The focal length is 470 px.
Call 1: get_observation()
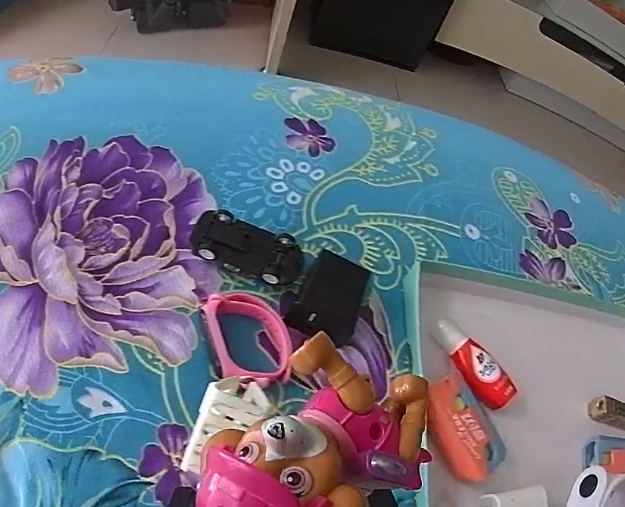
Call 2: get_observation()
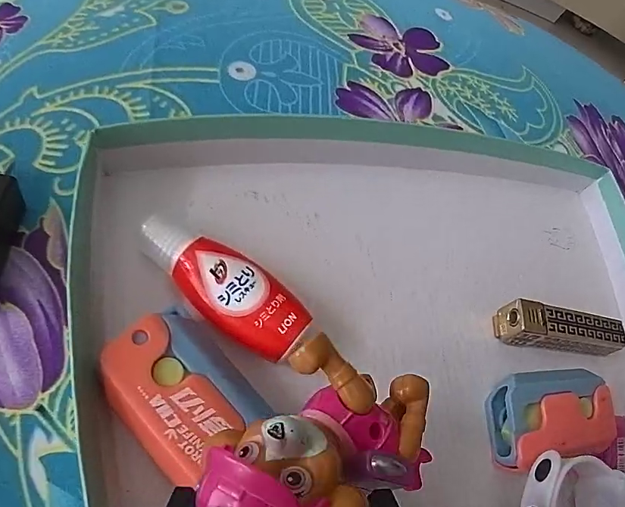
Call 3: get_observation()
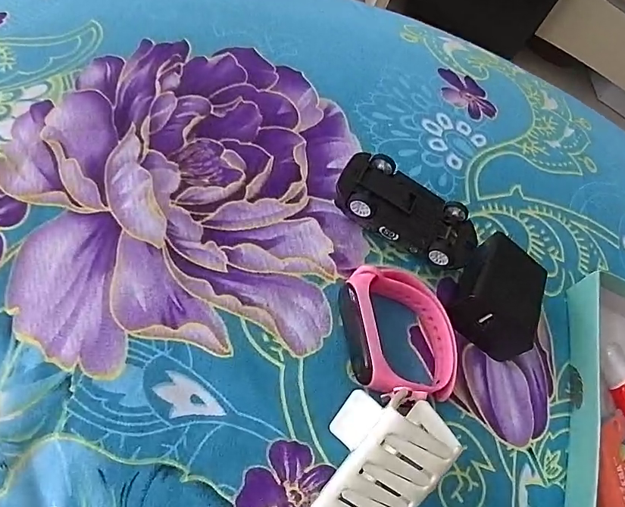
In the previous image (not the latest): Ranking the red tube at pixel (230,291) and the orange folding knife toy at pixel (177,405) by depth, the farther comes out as the red tube.
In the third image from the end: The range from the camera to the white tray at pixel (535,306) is 36 cm.
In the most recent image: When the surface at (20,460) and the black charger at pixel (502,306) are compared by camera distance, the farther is the black charger at pixel (502,306).
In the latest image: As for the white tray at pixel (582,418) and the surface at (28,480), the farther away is the white tray at pixel (582,418).
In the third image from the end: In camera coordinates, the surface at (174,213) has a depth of 33 cm.
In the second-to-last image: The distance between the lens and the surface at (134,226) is 18 cm.
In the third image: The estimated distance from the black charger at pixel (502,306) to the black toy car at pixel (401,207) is 7 cm.
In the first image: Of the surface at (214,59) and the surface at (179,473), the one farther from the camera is the surface at (214,59).
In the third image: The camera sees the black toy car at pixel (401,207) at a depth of 22 cm.
